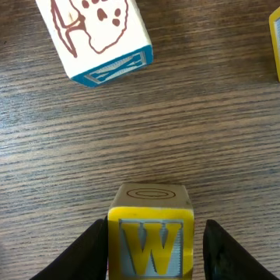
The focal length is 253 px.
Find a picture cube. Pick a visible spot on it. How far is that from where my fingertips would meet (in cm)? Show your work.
Where the fingertips would meet: at (155, 231), depth ≈ 9.5 cm
Picture cube: at (96, 35), depth ≈ 8.4 cm
Forward = object depth - fingertip depth = 8.4 - 9.5 = -1.1 cm
Right of the fingertips ≈ -2.0 cm
Down from the fingertips ≈ -7.0 cm
Total distance = √(forward² + right² + down²) = √((-1.1)² + (-2.0)² + (-7.0)²) = 7.4 cm
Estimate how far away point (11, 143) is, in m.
0.118
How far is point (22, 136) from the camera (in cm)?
11.7
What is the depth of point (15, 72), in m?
0.115
